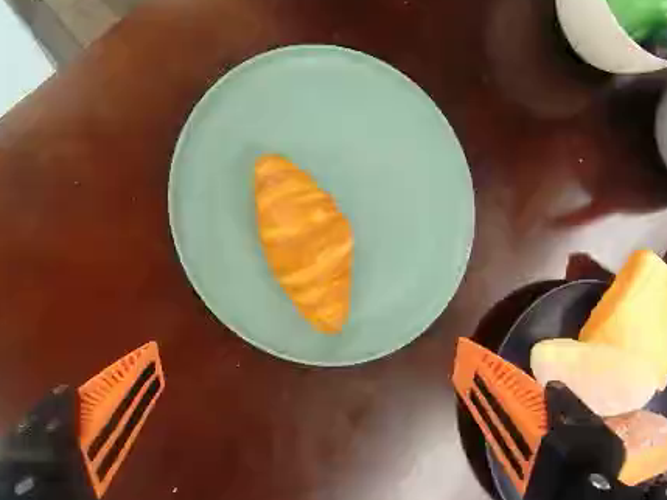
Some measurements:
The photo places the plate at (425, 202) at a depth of 33.9 centimeters.
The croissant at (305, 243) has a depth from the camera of 26.4 centimeters.
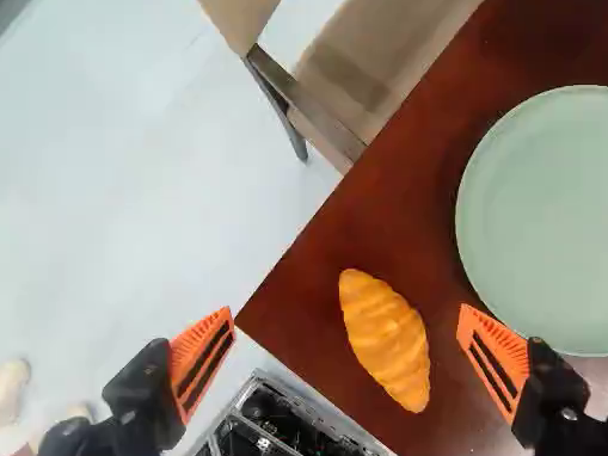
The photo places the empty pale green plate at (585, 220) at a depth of 24.0 centimeters.
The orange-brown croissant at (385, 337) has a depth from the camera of 22.9 centimeters.
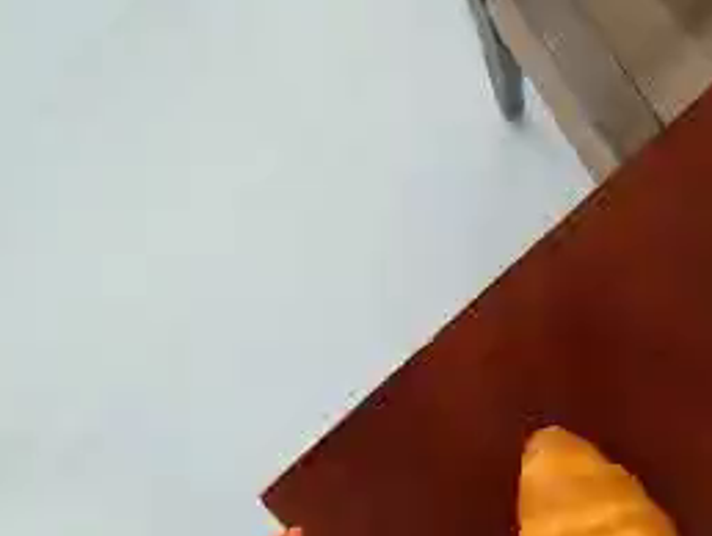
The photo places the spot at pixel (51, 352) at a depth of 121.2 centimeters.
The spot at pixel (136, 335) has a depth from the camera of 116.4 centimeters.
